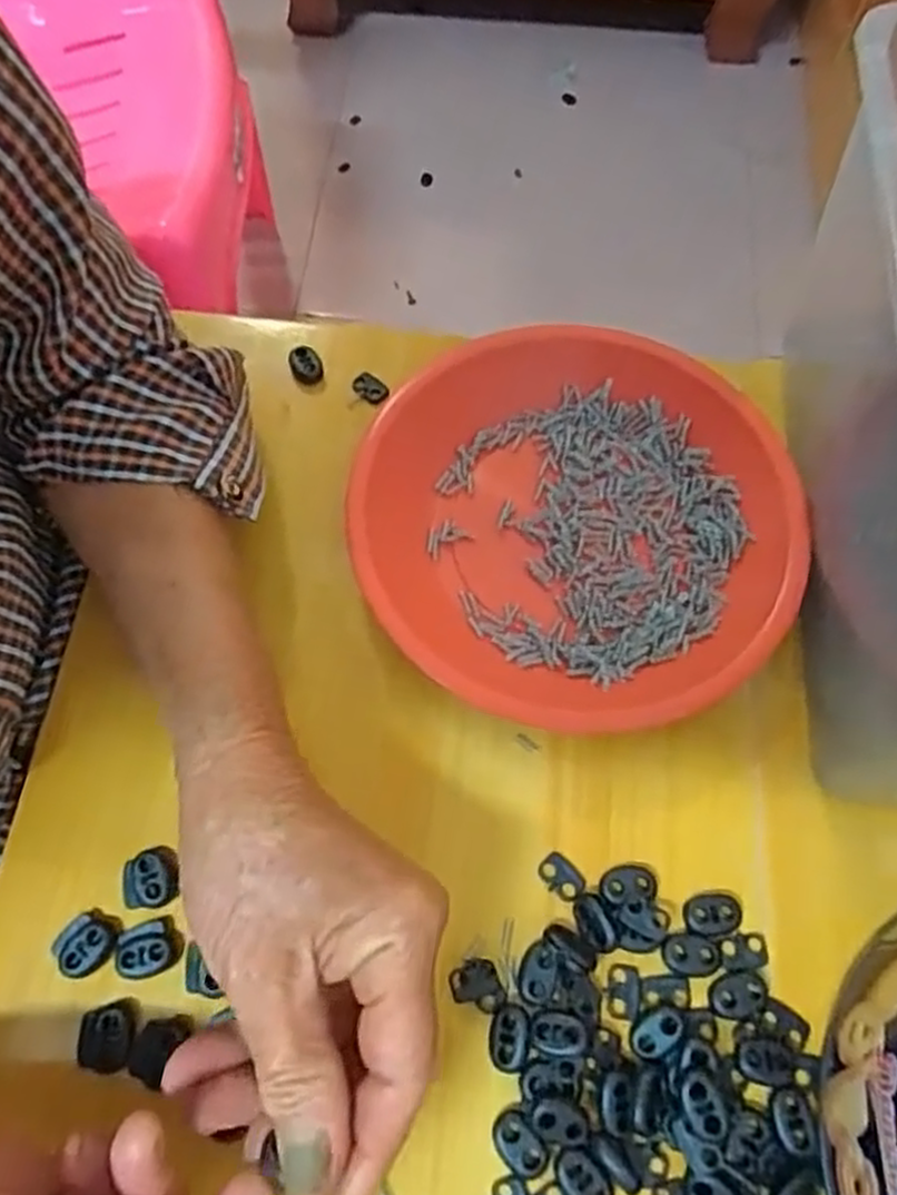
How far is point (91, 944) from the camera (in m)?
0.301
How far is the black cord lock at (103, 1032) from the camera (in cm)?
29.3
